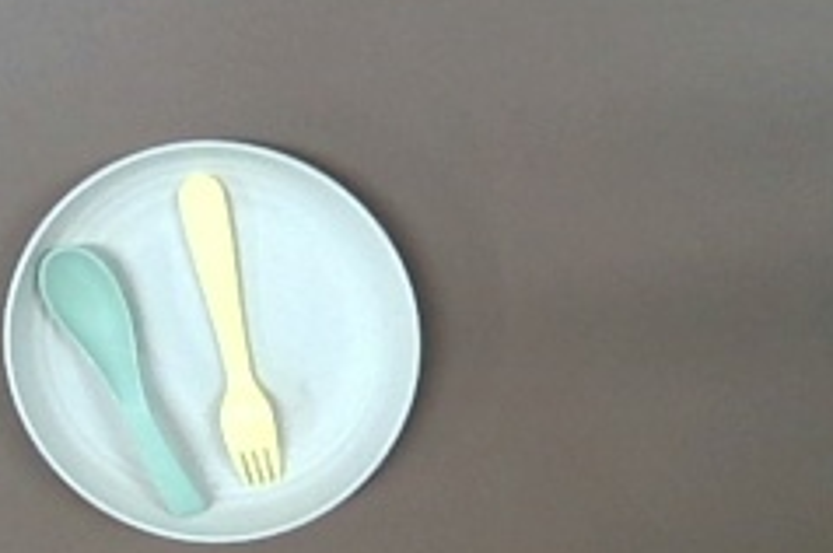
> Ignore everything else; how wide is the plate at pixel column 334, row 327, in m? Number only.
0.201
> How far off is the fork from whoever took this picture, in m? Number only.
0.669
